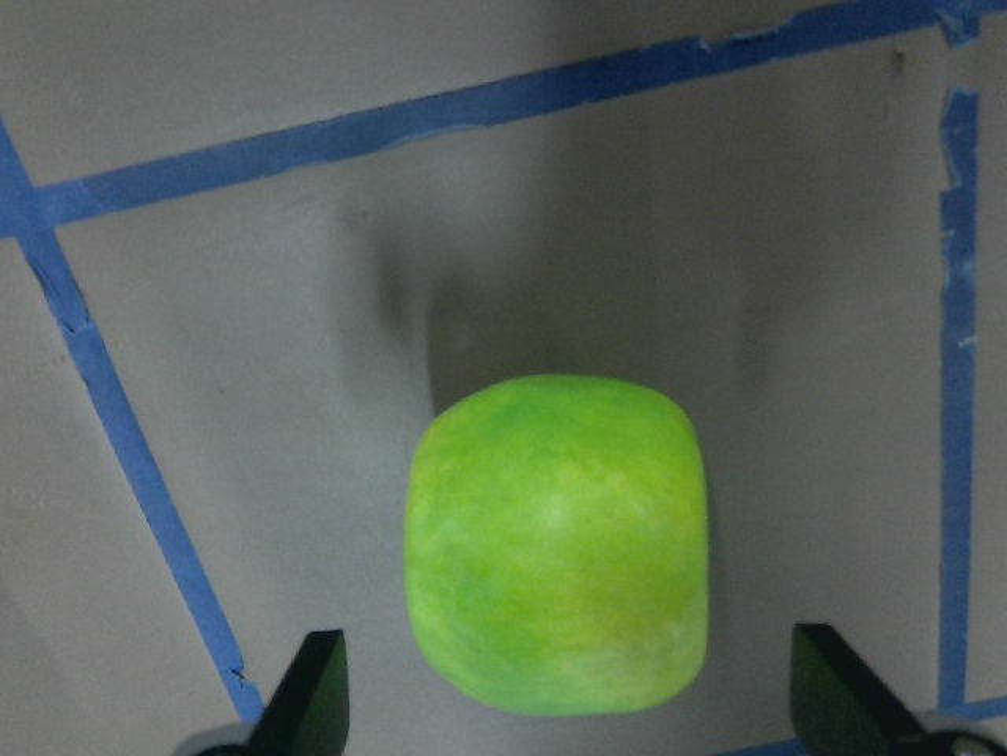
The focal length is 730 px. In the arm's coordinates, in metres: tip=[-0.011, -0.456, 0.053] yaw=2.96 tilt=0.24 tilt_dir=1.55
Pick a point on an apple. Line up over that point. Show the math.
Apple: at (557, 503)
Spot straight below the gripper: (564, 642)
Error right in the picture ≈ -0.001 m
Error up in the picture ≈ 0.034 m
Picture right, in the arm's axes = (cos(yaw), sin(yaw)) = (cos(2.96), sin(2.96)) = (-0.984, 0.181)
Picture up, in the arm's axes = (-sin(yaw), cos(yaw)) = (-0.181, -0.984)
Move = error right × picture right + error up × picture up = -0.001 × (-0.984, 0.181) + 0.034 × (-0.181, -0.984) = (-0.005, -0.034) m
Goal = tip + move = (-0.011, -0.456) + (-0.005, -0.034) = (-0.016, -0.490) m
Length of the move = √((-0.005)² + (-0.034)²) = 0.034 m
Lined up before the move (within 0.02 m)? 0.034 ≥ 0.02, so no
